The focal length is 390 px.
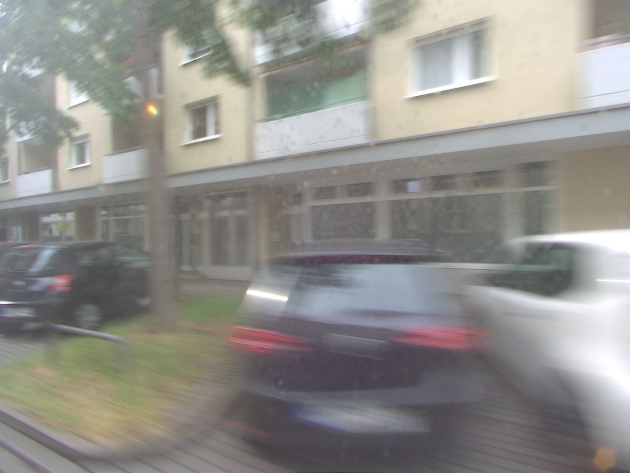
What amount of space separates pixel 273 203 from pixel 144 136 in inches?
294

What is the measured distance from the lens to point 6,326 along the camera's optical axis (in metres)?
6.67

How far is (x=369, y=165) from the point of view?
8915mm

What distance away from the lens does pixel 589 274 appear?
9.41 feet

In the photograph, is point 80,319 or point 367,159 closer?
point 80,319

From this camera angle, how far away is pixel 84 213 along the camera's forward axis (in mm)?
19015

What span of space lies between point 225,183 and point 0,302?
21.1ft

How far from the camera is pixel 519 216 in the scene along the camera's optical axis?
8113 millimetres

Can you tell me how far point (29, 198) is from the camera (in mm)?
18421

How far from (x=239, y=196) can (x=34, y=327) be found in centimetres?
868

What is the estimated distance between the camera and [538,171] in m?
7.89

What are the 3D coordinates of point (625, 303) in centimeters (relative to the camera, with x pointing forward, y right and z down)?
(205, 173, 36)

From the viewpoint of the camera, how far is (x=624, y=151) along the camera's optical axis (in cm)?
709

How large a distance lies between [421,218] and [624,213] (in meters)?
4.04

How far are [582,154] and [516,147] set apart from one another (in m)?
1.60

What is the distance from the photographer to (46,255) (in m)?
7.38

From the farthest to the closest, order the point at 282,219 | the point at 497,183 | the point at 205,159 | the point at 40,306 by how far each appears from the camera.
the point at 205,159
the point at 282,219
the point at 497,183
the point at 40,306

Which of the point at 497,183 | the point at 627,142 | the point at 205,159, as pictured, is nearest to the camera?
the point at 627,142

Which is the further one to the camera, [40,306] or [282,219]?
[282,219]

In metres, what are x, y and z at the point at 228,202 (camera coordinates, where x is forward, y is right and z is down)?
(13.81, -3.02, -1.13)

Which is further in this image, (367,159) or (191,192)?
(191,192)

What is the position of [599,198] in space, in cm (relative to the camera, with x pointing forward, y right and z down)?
(733, 561, -73)

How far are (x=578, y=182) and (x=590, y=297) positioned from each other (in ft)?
21.1
